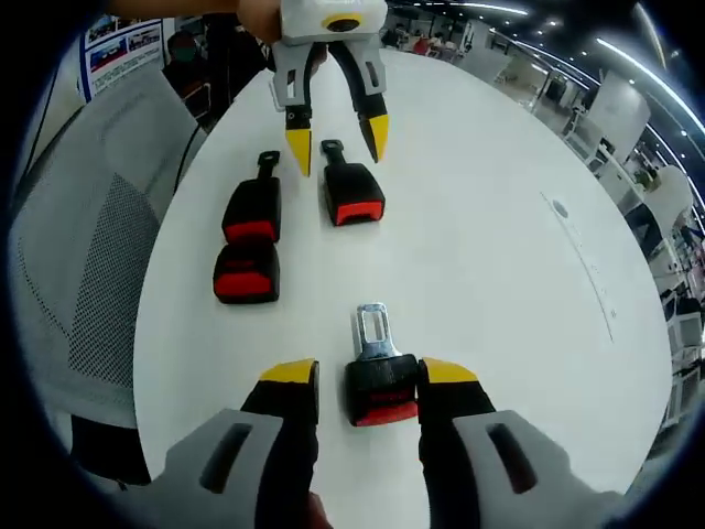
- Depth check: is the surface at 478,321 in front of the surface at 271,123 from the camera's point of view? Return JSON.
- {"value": true}
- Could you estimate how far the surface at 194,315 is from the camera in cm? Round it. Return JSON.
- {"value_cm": 16}
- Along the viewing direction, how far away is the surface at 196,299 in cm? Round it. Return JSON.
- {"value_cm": 17}
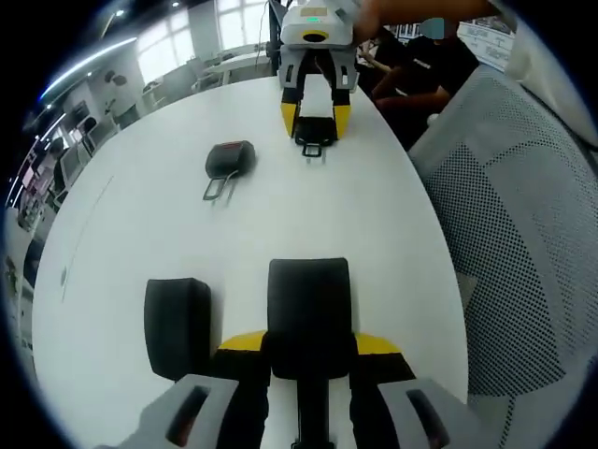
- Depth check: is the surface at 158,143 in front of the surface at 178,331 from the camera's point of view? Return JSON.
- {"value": false}
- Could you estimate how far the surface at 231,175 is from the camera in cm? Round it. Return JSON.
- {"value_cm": 20}
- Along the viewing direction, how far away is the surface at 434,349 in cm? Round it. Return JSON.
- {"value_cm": 11}
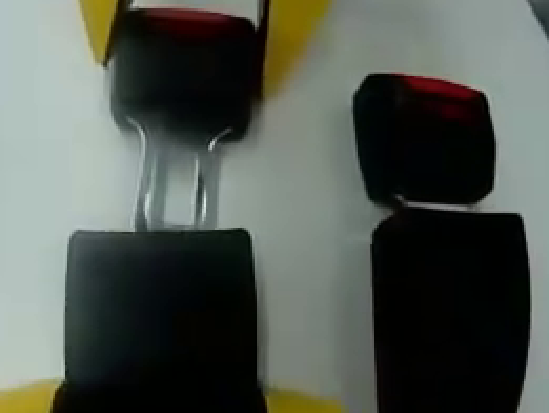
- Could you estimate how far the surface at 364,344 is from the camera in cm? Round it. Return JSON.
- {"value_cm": 14}
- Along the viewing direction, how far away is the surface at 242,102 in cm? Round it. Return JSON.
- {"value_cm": 15}
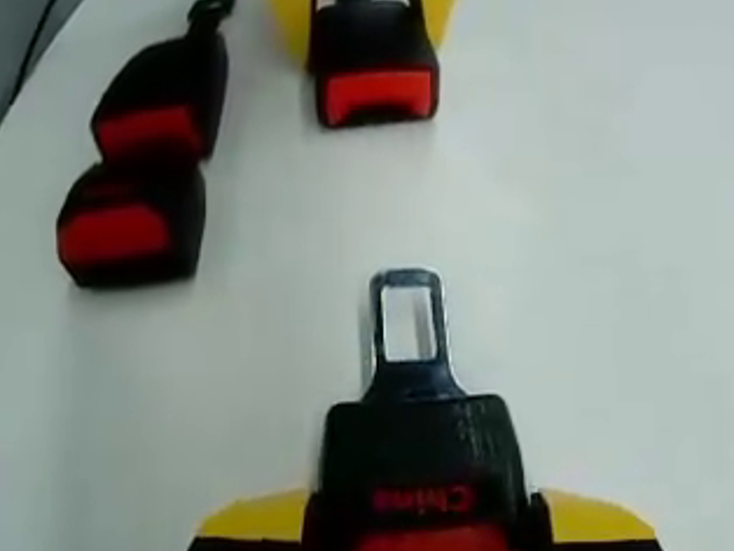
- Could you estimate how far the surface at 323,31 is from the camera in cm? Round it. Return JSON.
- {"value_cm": 20}
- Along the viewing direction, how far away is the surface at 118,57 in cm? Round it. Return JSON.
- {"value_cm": 26}
